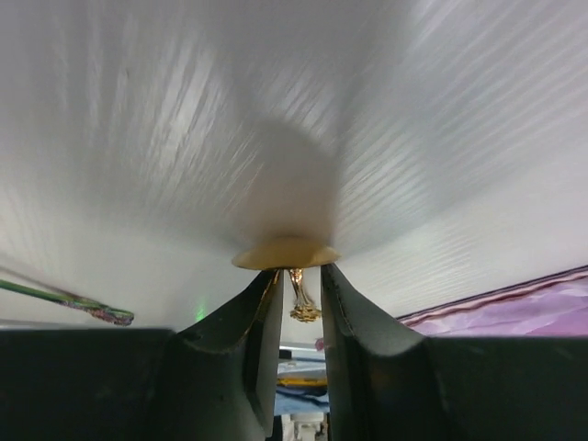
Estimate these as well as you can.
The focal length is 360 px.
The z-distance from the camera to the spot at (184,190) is 94 mm.
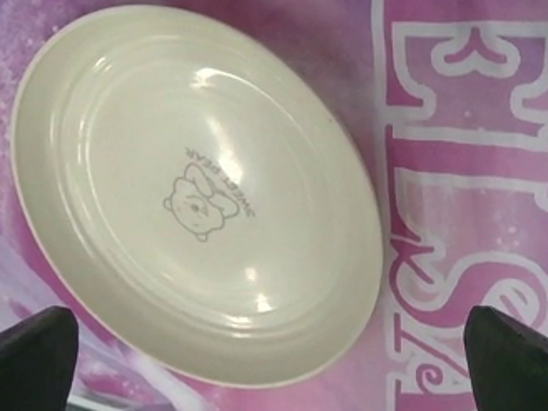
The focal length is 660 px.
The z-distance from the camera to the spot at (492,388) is 130 mm.
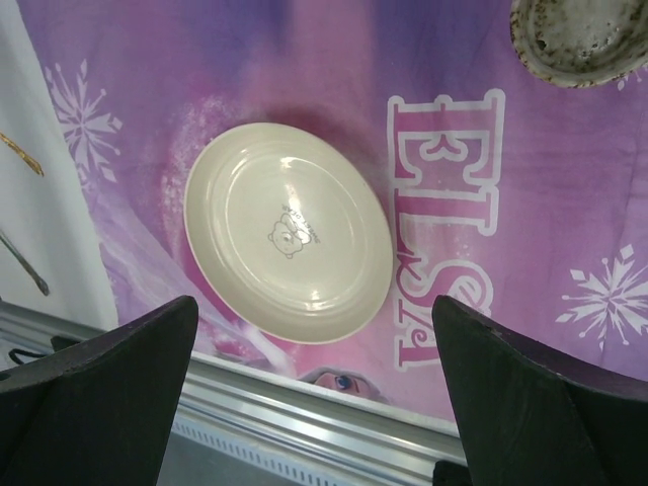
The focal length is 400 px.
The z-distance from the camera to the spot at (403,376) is 360 mm.
